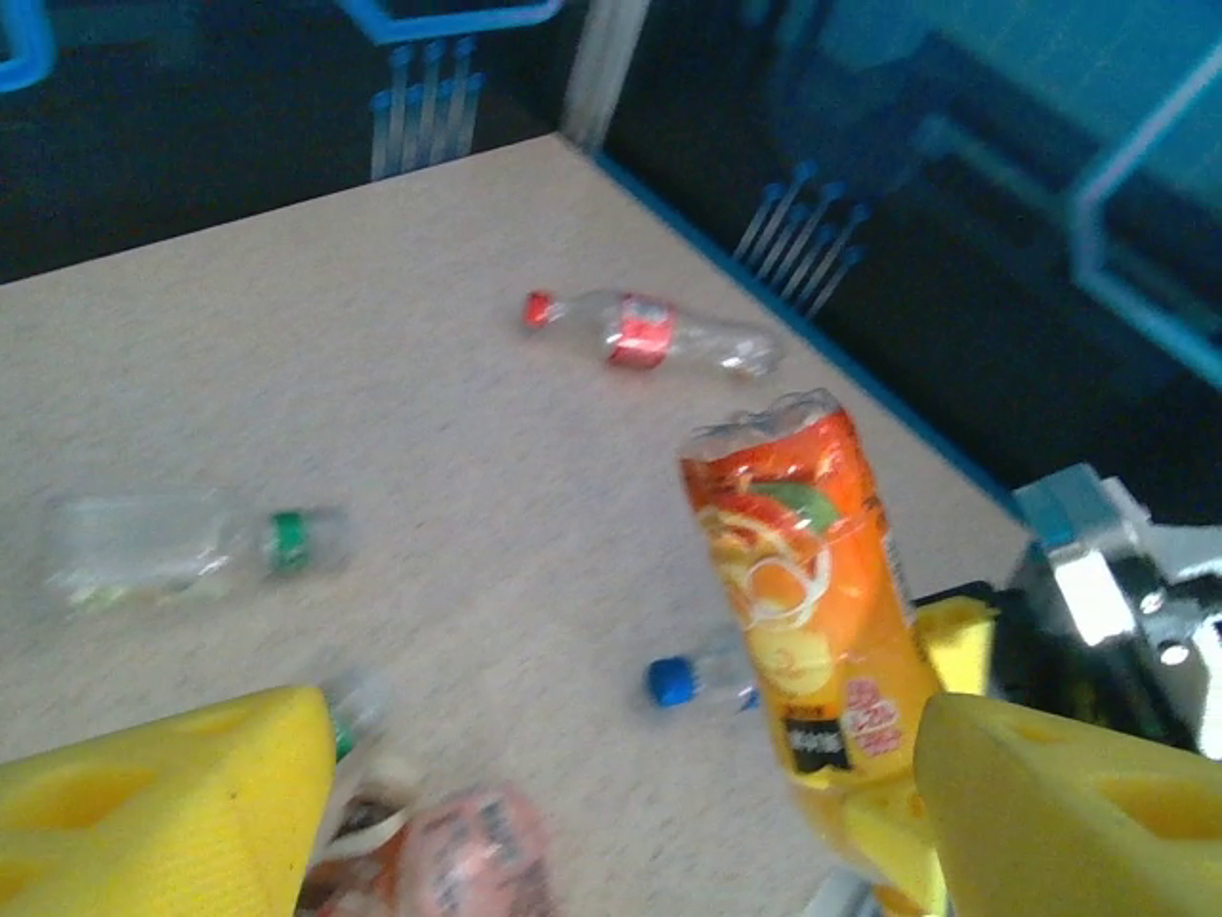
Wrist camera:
A grasp on the orange label seen at <787, 507> requires a jaw opening of about 5.2 centimeters.
The actual length of the orange label seen at <787, 507> is close to 12.5 centimeters.
Between the orange label seen at <787, 507> and the red cap seen at <537, 314>, the object deeper in the scene is the red cap.
